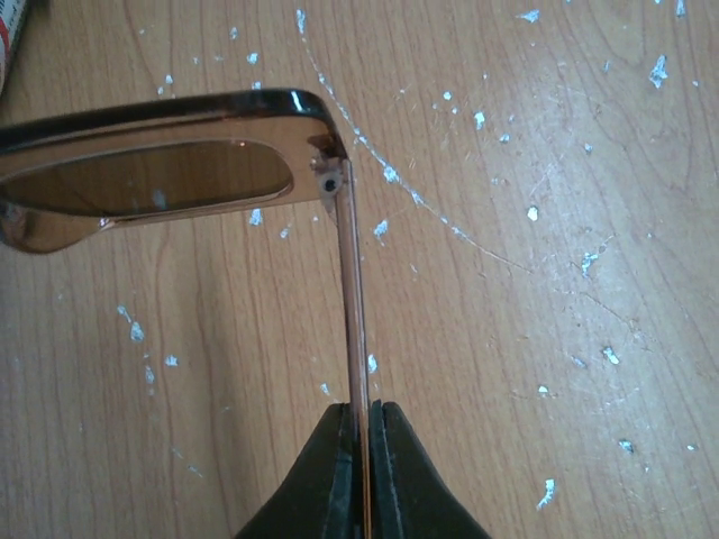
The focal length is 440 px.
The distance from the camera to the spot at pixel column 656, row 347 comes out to 152 millimeters.
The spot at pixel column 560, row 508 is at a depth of 146 millimeters.
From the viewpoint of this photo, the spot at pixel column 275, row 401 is 153 millimeters away.
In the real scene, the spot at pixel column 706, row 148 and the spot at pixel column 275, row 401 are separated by 183 millimeters, point to point.
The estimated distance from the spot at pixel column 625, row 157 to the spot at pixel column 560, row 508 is 127 millimeters.
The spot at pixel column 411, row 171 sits 164 millimeters from the camera.
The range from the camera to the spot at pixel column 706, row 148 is 162 millimeters.
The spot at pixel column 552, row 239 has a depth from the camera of 159 millimeters.
